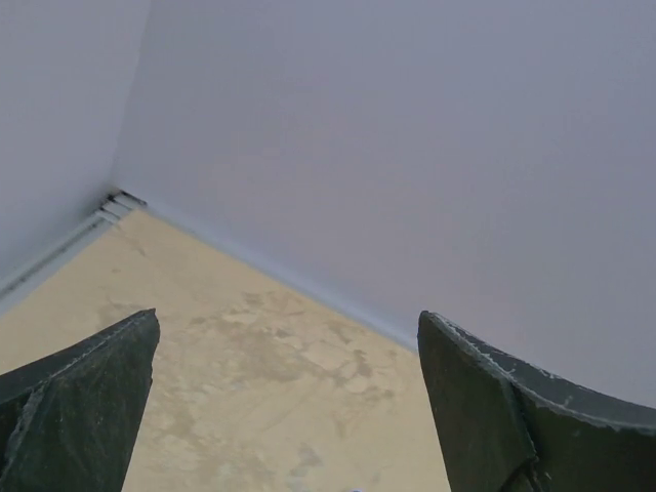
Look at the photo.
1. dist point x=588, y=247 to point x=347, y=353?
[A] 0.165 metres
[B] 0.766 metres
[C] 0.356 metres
[C]
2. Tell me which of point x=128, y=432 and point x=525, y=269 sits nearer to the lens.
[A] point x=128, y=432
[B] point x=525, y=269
[A]
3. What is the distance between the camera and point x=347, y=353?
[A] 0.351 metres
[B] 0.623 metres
[B]
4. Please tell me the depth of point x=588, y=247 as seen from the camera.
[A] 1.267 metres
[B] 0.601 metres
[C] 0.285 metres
[B]
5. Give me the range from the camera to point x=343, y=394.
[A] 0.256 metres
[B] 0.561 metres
[B]
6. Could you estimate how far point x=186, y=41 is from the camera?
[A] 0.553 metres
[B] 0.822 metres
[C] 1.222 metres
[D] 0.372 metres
[A]
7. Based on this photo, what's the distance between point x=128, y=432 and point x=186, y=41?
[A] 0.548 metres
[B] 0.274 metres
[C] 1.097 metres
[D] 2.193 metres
[A]
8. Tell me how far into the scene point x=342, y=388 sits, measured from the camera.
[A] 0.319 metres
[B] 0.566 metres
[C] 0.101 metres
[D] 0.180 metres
[B]
